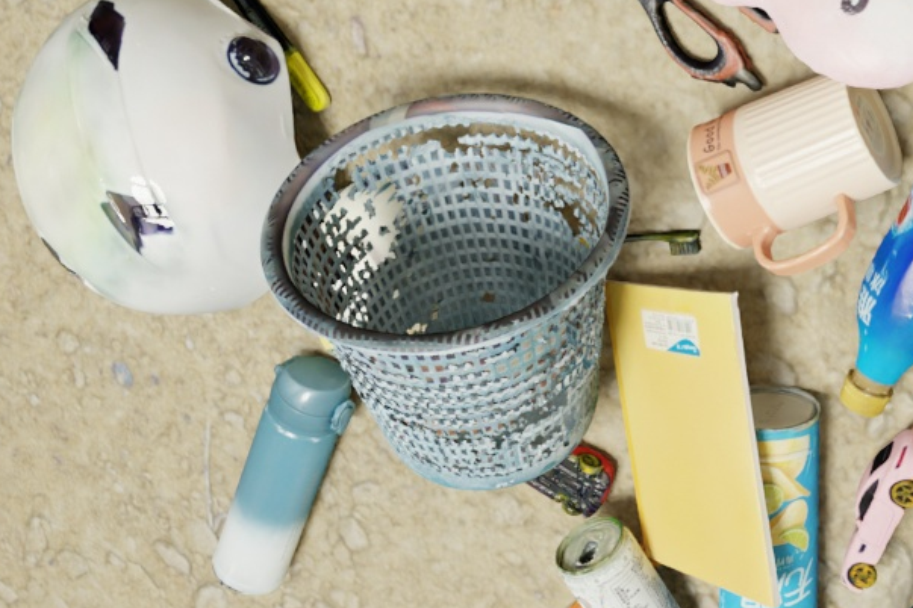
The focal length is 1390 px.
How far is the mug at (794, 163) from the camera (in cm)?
83.3
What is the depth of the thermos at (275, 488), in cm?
111.8
